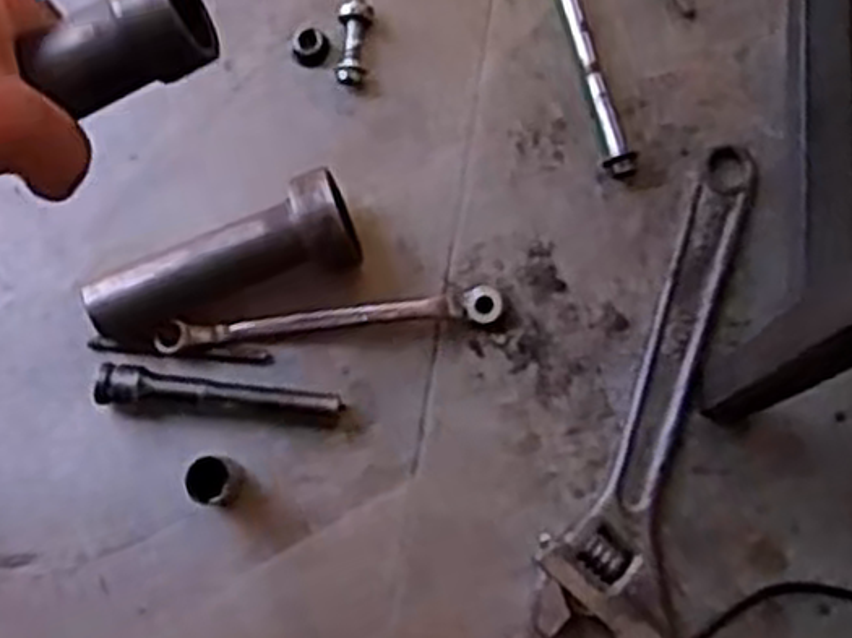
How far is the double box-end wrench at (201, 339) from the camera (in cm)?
63.0
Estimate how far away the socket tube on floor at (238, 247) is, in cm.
62.2
